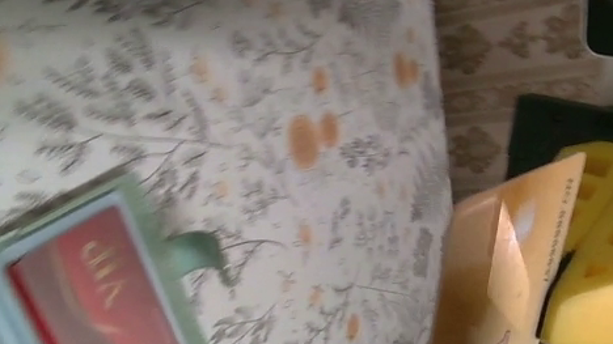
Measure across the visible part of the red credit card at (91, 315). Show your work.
Actual size ≈ 5.3 cm
Edge pixels: (42, 339), (154, 286)
Size in the image = √((154 - 42)² + (339 - 286)²) = 124 px
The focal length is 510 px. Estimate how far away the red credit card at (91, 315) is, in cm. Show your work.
Depth = focal length · actual size / size in the image = 510 · 5.3 / 124 = 21.8 cm
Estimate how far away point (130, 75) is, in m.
0.24
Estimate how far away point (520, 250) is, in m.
0.10
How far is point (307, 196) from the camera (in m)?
0.37
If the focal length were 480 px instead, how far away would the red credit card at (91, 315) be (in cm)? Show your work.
Depth = focal length · actual size / size in the image = 480 · 5.3 / 124 = 20.5 cm
